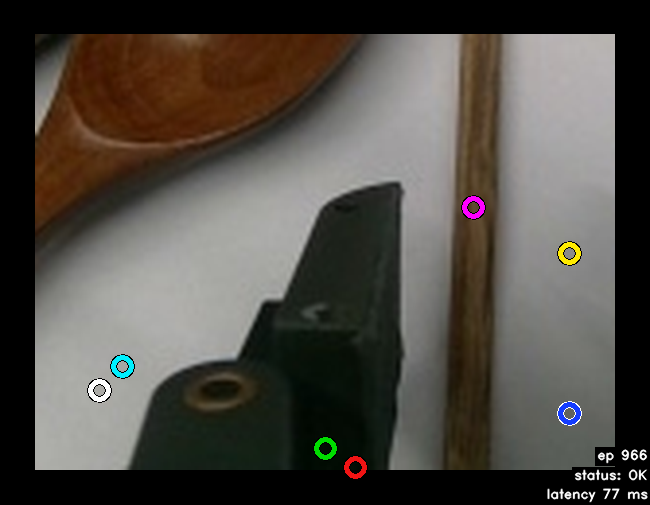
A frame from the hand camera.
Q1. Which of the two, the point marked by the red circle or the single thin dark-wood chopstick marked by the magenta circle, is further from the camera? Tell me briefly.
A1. The single thin dark-wood chopstick marked by the magenta circle, it's more distant.

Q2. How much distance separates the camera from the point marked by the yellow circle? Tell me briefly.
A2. The depth is 0.12 meters.

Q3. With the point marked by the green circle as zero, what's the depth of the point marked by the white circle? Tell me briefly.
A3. Around 0.05 meters deeper.

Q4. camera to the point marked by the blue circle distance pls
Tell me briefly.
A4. Looks like 0.11 meters.

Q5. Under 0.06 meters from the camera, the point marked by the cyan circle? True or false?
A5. false

